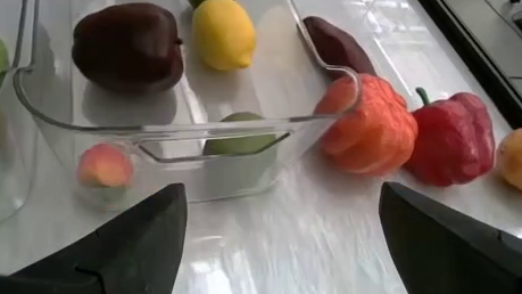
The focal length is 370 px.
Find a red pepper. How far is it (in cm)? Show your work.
Location: (453, 157)
Endpoints: (447, 186), (456, 95)
Size in pixels = sqrt((456 - 447)^2 + (186 - 95)^2) = 91 px
Actual size ≈ 7.5 cm
Depth = focal length * actual size / size in pixels = 370 * 7.5 / 91 = 30.5 cm
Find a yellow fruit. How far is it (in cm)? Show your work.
Location: (223, 26)
Endpoints: (192, 33), (255, 33)
Size in pixels = 255 - 192 = 63 px
Actual size ≈ 5.3 cm
Depth = focal length * actual size / size in pixels = 370 * 5.3 / 63 = 31.1 cm
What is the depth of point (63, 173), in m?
0.245
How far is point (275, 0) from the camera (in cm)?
42.8
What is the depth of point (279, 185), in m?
0.286
